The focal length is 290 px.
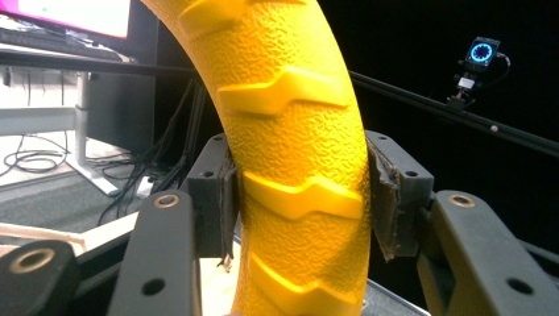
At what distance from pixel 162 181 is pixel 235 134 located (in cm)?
188.9

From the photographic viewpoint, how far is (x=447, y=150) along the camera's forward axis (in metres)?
1.029

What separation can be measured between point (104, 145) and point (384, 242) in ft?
7.706

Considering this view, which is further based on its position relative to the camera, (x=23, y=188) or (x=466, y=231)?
(x=23, y=188)

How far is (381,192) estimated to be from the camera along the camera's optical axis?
0.086 meters

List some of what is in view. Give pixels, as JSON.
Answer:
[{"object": "yellow ring", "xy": [297, 163]}]

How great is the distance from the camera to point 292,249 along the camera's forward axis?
0.084 metres

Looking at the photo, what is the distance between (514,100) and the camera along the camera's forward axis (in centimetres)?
91.7

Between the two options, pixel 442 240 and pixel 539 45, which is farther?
pixel 539 45

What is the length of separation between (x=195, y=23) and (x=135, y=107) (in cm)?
192.6

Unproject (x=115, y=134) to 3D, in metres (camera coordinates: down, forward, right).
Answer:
(-0.155, 1.892, -1.092)

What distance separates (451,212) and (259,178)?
0.051 metres

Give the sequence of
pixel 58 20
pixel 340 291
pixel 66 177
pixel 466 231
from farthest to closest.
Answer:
pixel 66 177, pixel 58 20, pixel 340 291, pixel 466 231

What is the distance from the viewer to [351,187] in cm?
8.5

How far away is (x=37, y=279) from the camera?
0.053m

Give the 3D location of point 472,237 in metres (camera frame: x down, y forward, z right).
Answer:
(0.017, 0.062, 0.042)

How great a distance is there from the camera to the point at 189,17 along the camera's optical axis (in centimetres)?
7.8

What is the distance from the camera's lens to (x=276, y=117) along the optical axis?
0.079m
